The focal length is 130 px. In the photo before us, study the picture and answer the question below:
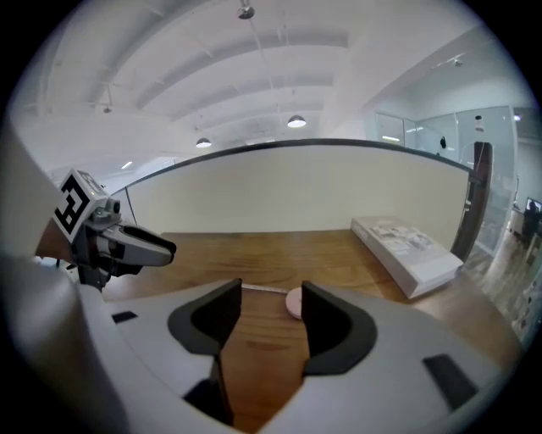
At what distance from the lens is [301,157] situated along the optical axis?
32.9 cm

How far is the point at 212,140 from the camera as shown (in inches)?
187.43

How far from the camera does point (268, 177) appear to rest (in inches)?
14.16

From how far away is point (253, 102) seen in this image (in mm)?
3337

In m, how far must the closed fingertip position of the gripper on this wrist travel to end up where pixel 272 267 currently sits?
0.164

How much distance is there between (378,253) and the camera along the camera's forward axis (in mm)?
227

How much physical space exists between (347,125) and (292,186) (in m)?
4.031

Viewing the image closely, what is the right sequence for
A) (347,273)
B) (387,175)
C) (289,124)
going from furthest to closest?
(289,124) → (387,175) → (347,273)

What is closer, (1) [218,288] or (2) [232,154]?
(1) [218,288]

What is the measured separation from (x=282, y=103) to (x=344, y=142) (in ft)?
16.230

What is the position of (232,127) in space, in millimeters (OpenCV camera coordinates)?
(-1675, -3785, 4526)

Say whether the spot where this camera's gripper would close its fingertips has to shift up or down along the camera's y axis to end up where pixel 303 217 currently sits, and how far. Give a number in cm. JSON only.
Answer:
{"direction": "up", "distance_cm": 5.6}

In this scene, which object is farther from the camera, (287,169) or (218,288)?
(287,169)

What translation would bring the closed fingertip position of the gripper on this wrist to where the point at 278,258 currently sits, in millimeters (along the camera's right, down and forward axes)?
(20, 39, 182)

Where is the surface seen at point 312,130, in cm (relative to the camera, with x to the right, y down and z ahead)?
(166.4, -369.7, 464.8)

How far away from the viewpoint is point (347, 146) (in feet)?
0.983

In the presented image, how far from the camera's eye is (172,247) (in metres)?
0.179

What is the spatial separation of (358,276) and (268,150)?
1.220 feet

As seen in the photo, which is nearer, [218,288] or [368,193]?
[218,288]

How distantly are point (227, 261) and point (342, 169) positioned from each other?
39.4cm

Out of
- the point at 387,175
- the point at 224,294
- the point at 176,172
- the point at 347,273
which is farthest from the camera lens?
the point at 176,172

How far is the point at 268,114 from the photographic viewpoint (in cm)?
407.4

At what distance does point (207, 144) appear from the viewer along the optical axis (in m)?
3.590

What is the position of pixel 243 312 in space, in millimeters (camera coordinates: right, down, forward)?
(-45, 145, 169)

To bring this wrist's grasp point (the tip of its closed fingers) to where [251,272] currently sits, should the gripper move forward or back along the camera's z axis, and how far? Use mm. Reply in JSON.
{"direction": "forward", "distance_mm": 145}

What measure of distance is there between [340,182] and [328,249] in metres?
0.194

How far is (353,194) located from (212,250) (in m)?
0.444
